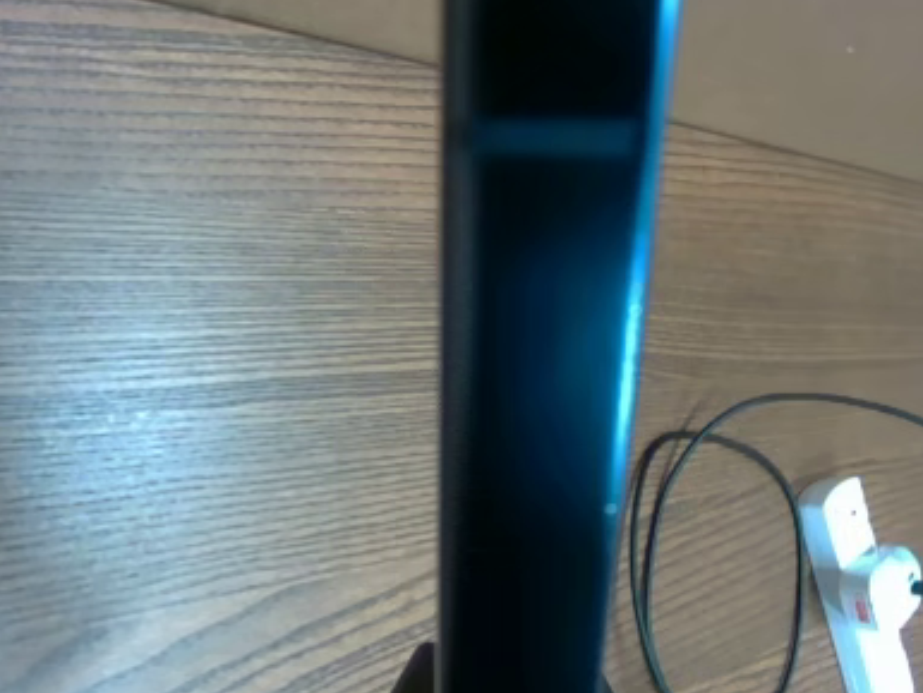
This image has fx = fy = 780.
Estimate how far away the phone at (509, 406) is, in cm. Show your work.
Physical span: about 1.2 cm
Edge pixels: (441, 405), (632, 409)
Span in pixels = sqrt((632 - 441)^2 + (409 - 405)^2) = 191 px
Depth = focal length * physical span / span in pixels = 780 * 1.2 / 191 = 4.9 cm
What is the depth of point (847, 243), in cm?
66.0
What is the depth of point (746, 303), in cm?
56.6
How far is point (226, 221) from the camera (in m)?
0.339
